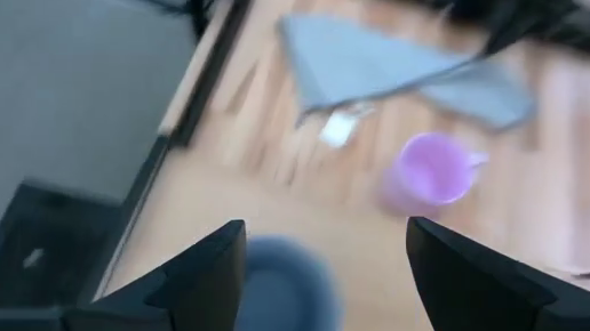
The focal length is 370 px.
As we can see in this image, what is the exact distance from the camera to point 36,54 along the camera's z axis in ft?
4.828

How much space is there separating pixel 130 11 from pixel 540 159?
163.5 cm

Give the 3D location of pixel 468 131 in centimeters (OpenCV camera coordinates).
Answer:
(25.8, -5.0, 55.4)

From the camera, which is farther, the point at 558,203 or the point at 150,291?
the point at 558,203

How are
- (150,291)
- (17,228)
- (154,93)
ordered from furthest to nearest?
1. (154,93)
2. (17,228)
3. (150,291)

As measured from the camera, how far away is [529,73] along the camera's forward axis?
608 mm

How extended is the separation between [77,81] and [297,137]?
1299mm

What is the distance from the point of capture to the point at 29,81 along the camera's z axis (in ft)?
4.675

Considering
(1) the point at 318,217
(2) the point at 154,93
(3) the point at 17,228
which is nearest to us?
(1) the point at 318,217

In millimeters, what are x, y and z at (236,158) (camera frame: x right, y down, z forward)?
(-80, -10, 501)

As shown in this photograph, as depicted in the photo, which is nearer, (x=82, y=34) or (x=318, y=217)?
(x=318, y=217)

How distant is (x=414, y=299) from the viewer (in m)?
0.458

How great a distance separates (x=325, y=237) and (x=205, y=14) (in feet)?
1.293

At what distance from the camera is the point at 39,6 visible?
1556mm

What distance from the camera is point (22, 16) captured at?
1527 millimetres

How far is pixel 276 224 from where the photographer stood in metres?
0.474

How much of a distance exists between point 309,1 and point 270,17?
74 mm

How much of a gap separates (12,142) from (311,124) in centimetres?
133.0

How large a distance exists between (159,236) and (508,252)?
454 mm

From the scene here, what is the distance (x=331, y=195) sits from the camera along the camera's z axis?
0.496m

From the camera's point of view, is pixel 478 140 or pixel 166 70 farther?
pixel 166 70

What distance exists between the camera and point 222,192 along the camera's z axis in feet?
1.580

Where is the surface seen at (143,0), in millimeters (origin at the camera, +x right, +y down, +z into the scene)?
(-669, -728, 1624)
